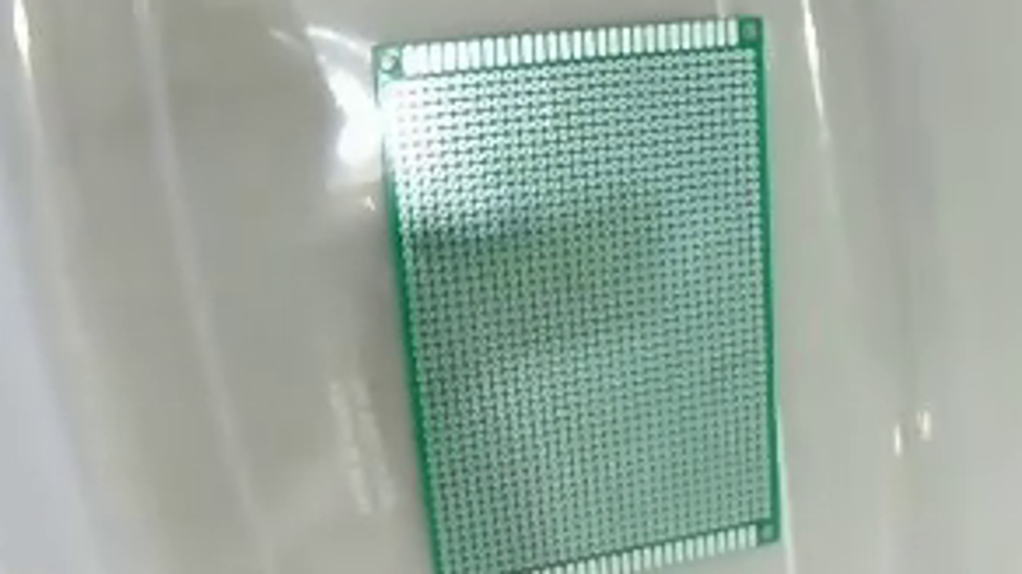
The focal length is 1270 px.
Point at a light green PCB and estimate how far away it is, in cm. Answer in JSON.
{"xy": [582, 320], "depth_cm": 26.7}
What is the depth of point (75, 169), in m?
0.226
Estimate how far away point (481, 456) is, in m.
0.265
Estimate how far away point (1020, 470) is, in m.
0.268
